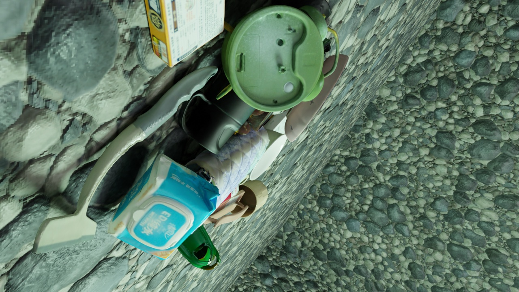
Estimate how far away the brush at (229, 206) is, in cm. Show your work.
Edge pixels: (204, 224), (244, 191)
Real size across the line of sight ≈ 11.7 cm
Size in the image = √((244 - 204)² + (224 - 191)²) = 52 px
Focal length ≈ 370 px
Depth = focal length × real size / size in the image = 370 × 11.7 / 52 = 83.2 cm
